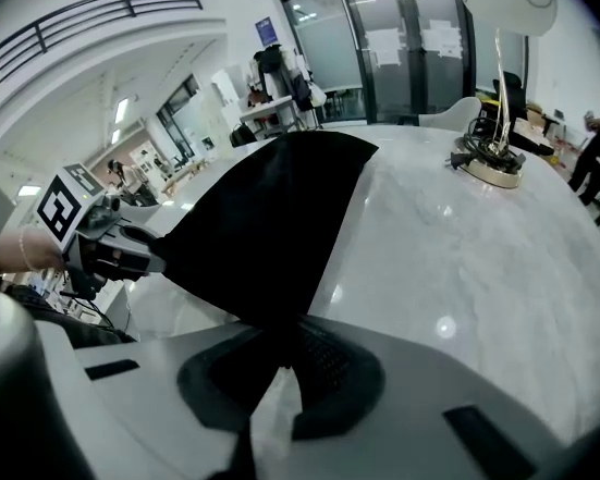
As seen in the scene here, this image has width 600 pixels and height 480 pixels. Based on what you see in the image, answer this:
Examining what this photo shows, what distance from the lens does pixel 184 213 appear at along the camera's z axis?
1.197 ft

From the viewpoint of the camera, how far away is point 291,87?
6.049 ft

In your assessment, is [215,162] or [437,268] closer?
[437,268]

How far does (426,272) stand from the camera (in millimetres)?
139

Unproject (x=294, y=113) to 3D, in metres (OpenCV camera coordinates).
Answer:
(-0.049, -1.648, 1.824)

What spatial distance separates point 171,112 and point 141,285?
6.111 m

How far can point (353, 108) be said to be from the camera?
7.596ft

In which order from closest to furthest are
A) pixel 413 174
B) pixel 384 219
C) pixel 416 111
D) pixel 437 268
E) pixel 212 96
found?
pixel 437 268, pixel 384 219, pixel 413 174, pixel 416 111, pixel 212 96

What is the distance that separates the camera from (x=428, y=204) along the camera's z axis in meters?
0.187

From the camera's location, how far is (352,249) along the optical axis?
179mm

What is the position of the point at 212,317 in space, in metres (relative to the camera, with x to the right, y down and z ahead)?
(-0.100, 0.091, 0.167)

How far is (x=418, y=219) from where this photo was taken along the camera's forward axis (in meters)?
0.178

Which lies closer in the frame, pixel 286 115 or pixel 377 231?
pixel 377 231

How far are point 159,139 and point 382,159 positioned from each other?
6.788m

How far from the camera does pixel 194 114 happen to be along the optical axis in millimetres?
3172

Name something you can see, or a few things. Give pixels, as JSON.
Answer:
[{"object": "small stand", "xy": [493, 164]}]

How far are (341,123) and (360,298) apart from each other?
336.0 cm

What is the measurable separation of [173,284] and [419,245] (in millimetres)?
339
